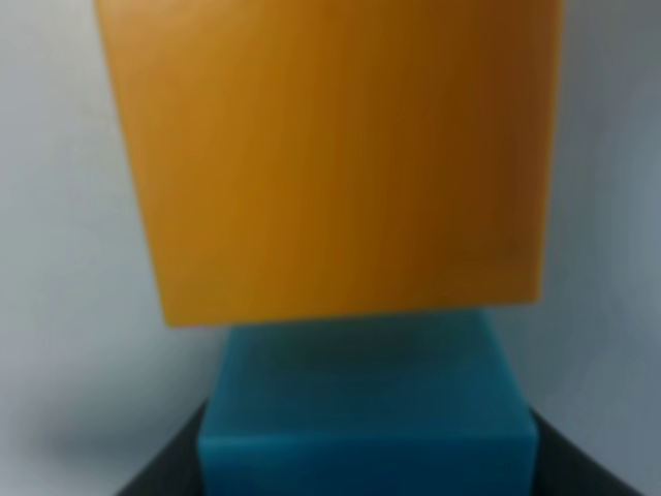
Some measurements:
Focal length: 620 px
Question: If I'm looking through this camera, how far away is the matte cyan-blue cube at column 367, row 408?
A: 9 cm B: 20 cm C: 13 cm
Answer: A

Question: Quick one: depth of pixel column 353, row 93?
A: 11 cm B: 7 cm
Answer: B

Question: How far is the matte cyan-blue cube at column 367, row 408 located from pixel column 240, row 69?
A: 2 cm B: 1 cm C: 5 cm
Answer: C

